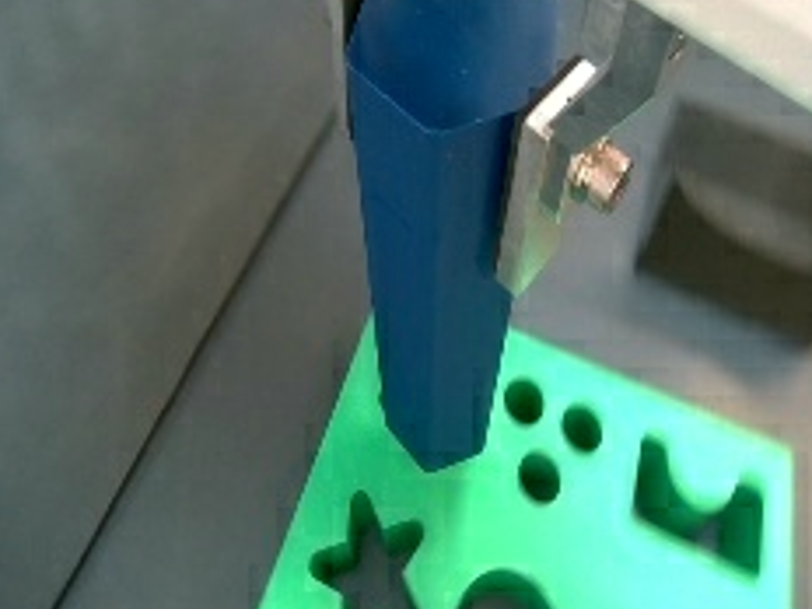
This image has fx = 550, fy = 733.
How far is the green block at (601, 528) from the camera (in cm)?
27.1
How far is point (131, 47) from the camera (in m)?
0.329
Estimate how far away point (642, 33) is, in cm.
9.4
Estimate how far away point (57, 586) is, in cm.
30.0
